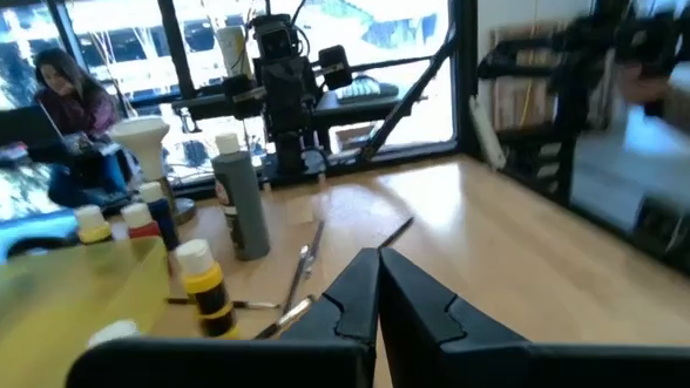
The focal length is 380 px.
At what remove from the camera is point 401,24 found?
256.0 cm

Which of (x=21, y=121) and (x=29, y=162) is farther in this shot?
(x=21, y=121)

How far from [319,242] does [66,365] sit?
299 millimetres

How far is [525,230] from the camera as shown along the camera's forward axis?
47.3 centimetres

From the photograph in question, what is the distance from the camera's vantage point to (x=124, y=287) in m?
0.34

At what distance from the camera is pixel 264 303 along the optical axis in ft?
1.32

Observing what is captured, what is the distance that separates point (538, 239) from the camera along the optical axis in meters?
0.45

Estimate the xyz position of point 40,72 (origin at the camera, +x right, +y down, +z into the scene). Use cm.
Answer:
(-184.5, -73.9, 226.2)

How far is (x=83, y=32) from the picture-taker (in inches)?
112.28

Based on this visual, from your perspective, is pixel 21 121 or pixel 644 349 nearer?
pixel 644 349

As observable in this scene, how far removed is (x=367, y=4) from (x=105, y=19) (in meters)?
2.01

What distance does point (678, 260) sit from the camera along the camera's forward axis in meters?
0.36

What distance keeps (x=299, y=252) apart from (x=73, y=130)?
95.06 inches

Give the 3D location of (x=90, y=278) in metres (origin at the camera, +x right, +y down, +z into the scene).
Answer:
(-0.300, 0.100, 0.440)

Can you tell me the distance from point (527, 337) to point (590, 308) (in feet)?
0.23

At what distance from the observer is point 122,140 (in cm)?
57.8

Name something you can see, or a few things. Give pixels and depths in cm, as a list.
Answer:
- small yellow bottle (205,290): 32.6 cm

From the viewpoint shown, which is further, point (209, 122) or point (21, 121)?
point (21, 121)
